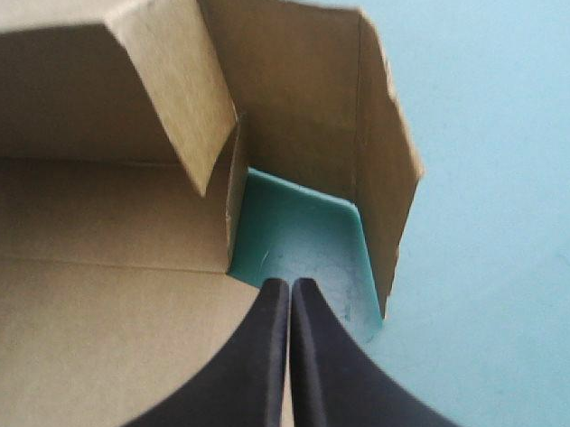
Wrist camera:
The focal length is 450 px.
- Tell me how far into the scene pixel x=359, y=242 sits, measured from the camera. Tell me briefly.
- In this image, the depth of pixel x=359, y=242 is roughly 0.360 m.
- How far is pixel x=412, y=106 from me, looking through this camera? Tell me briefly.
- The distance between the lens and pixel x=412, y=106 is 0.413 m.
- I need to know which of pixel x=110, y=162 and pixel x=496, y=371 is farther from the camera. Tell me briefly.
- As for pixel x=110, y=162 and pixel x=496, y=371, the farther away is pixel x=110, y=162.
